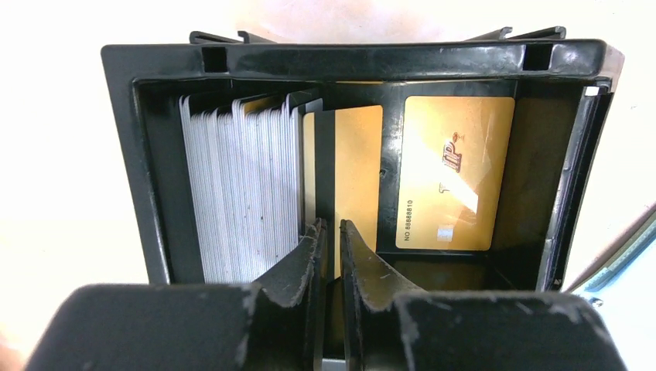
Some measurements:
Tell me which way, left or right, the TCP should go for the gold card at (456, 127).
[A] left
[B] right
[B]
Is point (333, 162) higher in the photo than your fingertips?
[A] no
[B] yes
[B]
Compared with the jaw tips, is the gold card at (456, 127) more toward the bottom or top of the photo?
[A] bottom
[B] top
[B]
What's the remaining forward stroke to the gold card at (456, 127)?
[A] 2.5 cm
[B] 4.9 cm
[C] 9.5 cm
[B]
